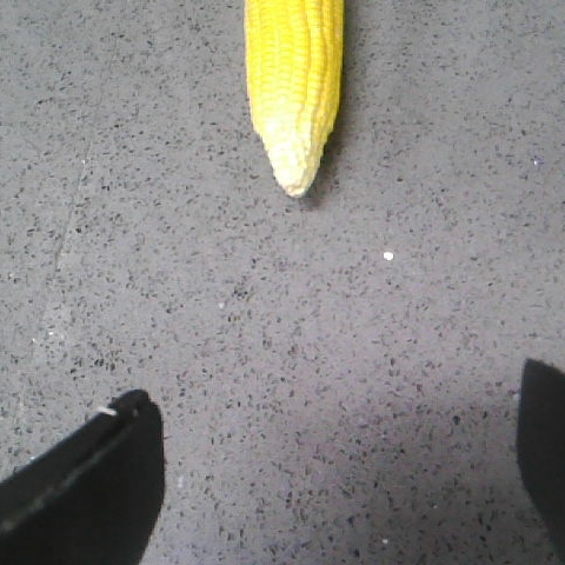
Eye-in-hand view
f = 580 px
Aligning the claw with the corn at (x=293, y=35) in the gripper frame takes 2.2cm to the left and 7.7cm up.
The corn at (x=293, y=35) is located 20.1cm from the end effector's fingertips.
